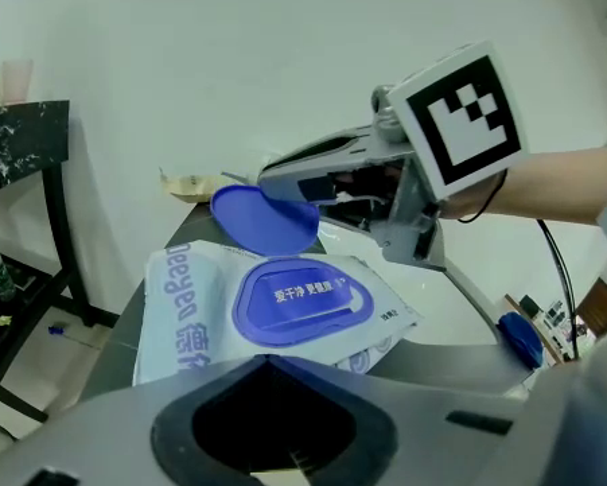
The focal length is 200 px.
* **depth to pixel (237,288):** 4.5 inches.
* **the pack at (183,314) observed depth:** 3.4 inches.
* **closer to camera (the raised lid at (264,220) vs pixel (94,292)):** The raised lid at (264,220).
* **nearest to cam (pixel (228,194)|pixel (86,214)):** Pixel (228,194).
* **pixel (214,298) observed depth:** 4.0 inches.
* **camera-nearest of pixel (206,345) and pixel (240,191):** Pixel (206,345).
